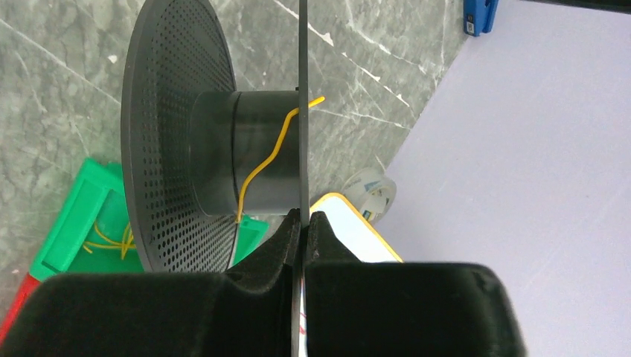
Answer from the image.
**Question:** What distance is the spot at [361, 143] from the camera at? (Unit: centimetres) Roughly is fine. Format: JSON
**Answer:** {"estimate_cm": 54}

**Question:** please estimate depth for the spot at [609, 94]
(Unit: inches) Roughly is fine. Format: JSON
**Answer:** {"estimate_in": 18}

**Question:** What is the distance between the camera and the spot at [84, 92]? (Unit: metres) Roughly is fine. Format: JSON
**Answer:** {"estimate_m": 0.26}

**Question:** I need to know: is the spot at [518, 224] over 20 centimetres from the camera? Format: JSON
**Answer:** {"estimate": true}

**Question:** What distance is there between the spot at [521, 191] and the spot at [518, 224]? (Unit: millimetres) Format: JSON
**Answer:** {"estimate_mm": 51}

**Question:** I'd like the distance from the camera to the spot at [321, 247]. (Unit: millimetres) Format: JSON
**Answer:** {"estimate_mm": 95}

